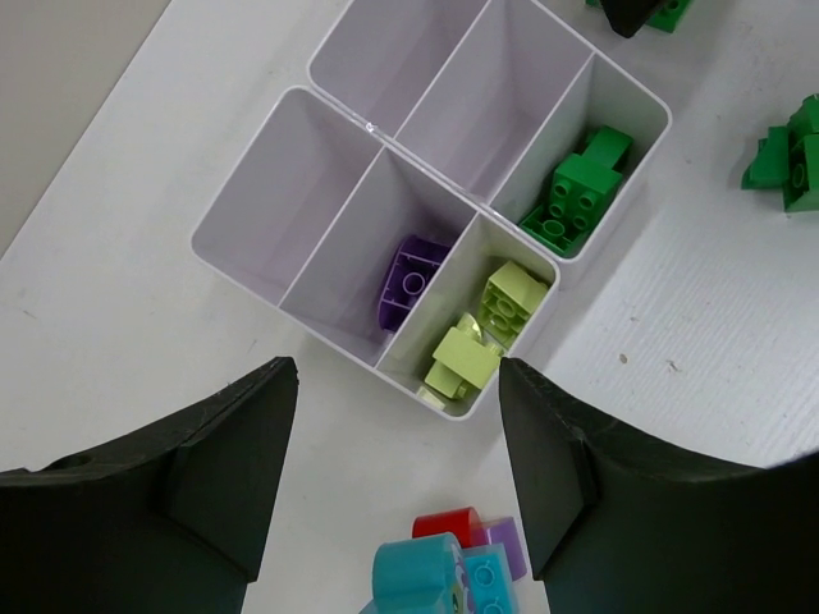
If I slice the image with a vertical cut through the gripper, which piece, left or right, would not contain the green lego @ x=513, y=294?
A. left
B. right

A

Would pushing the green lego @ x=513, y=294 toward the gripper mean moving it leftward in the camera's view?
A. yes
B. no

A

